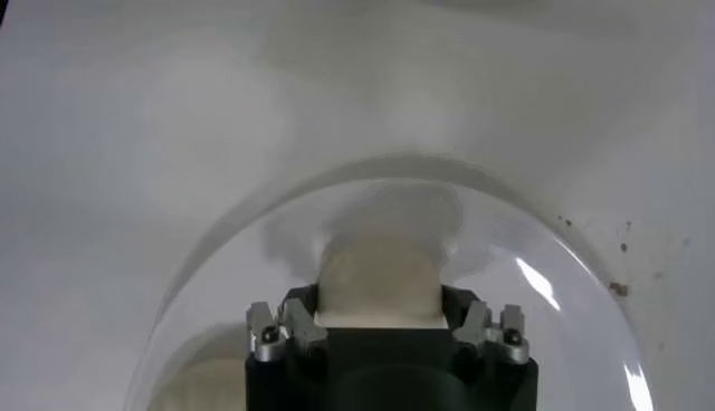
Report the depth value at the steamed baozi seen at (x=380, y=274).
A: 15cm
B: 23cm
B
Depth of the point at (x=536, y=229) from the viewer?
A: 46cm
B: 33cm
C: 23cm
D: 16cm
C
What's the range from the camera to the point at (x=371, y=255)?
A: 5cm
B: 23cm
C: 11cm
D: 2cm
B
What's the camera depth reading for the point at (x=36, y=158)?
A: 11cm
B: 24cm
B
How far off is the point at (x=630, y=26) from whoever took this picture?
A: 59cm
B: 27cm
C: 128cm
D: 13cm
B
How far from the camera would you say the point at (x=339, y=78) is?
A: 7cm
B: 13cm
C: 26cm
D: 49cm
C
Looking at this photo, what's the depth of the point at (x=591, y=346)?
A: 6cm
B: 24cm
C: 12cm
B
